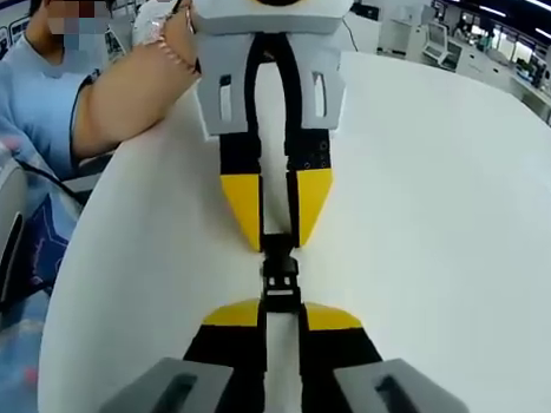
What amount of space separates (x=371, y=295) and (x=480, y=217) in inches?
5.50

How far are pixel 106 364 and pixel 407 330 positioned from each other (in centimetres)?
17.4

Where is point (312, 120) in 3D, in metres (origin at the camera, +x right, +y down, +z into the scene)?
(0.018, -0.043, 0.120)

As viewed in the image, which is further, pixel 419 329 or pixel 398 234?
pixel 398 234

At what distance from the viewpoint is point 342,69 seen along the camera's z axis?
0.40 meters

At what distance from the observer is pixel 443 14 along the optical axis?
2.44 meters

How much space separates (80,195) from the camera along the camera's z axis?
393mm

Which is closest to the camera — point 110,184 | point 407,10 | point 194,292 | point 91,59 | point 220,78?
point 220,78

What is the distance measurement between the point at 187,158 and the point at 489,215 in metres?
0.29

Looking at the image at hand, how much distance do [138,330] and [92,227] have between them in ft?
0.33

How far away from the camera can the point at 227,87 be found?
110 millimetres

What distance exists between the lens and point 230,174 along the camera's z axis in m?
0.12

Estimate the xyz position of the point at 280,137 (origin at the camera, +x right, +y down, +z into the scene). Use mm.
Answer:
(4, -67, 236)

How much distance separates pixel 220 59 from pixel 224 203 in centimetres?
10.2

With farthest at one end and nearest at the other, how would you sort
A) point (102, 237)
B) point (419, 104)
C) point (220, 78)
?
point (419, 104) → point (102, 237) → point (220, 78)

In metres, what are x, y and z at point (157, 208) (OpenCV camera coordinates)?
(-0.090, 0.002, 0.175)

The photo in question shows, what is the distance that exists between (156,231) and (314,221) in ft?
0.36

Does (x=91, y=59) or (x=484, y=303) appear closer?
(x=484, y=303)

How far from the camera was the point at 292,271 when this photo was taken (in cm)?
13.1

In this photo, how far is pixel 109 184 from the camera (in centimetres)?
19.3

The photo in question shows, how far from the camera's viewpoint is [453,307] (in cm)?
12.0

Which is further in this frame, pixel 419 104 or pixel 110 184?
pixel 419 104

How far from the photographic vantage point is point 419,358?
10.2 cm
